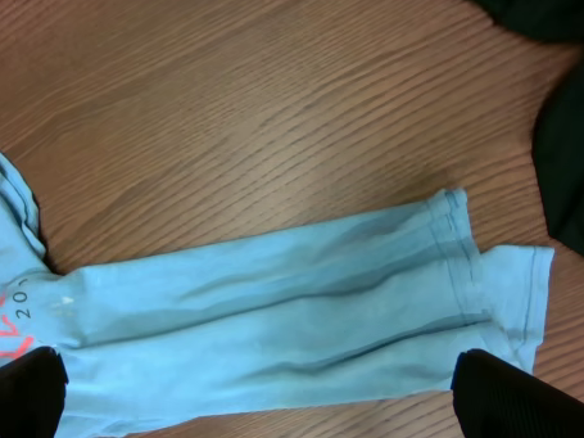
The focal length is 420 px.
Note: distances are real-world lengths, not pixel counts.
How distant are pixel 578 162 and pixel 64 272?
49.2 centimetres

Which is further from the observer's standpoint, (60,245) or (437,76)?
(60,245)

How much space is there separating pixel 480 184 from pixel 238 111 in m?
0.231

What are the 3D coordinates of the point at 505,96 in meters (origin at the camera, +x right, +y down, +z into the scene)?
(0.187, -0.108, 0.382)

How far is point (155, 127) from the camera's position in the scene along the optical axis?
15.74 inches

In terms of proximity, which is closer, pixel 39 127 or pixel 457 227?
pixel 457 227

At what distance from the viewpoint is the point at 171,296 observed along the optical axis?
1.319 ft

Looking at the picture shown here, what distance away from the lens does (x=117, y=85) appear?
1.313ft

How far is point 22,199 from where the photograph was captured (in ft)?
1.332

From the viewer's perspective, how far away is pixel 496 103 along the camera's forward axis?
0.382 metres

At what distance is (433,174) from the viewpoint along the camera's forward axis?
0.387m

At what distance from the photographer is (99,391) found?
39.8cm

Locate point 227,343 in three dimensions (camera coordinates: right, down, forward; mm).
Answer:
(-62, 119, 393)

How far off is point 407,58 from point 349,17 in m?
0.065

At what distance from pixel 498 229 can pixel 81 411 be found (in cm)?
43.7

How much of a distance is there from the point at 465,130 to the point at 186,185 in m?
0.262

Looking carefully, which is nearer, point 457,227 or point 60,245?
point 457,227

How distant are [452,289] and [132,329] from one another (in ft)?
0.997

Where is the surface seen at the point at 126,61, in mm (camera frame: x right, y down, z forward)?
(-165, -157, 399)

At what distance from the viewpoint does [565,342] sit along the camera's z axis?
1.277ft

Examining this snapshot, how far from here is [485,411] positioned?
86 mm
